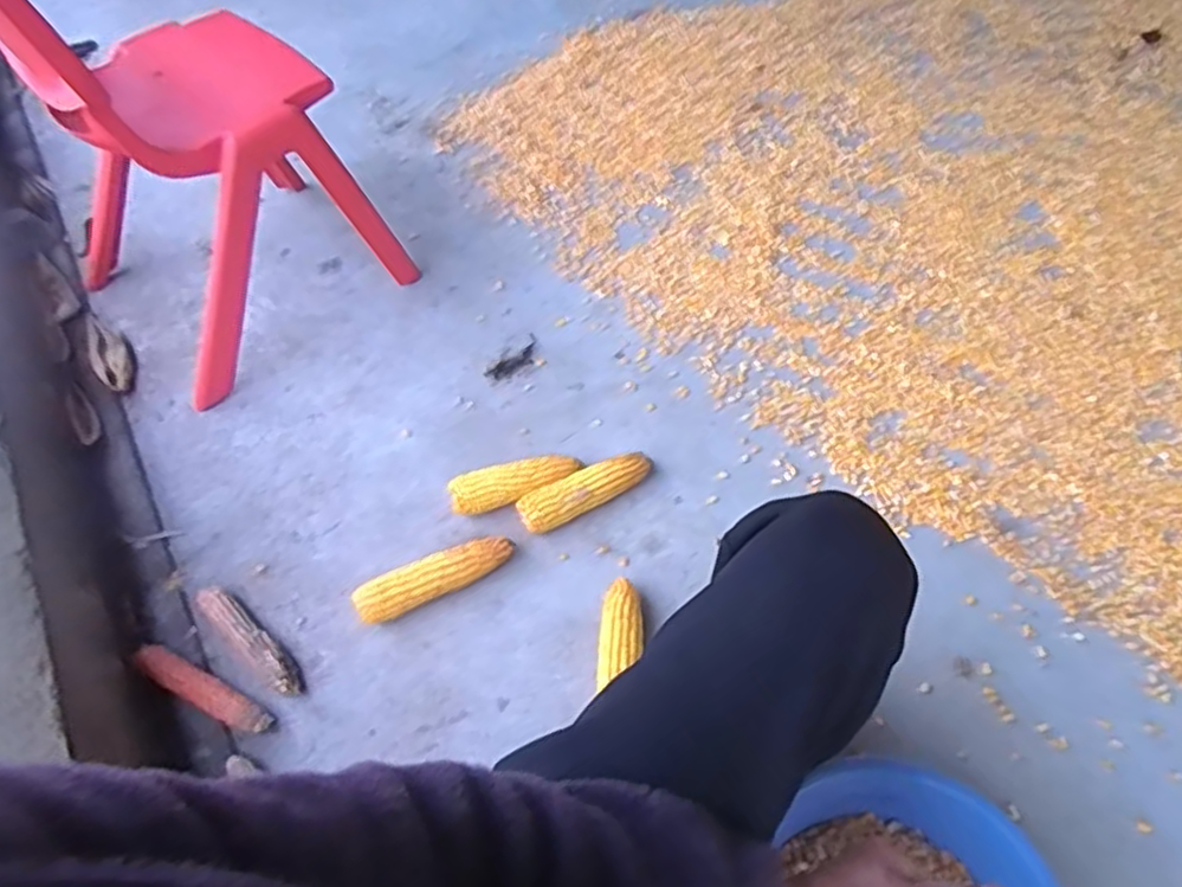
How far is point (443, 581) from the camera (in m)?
0.97
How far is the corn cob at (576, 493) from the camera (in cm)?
107.9
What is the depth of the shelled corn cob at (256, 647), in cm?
95.7
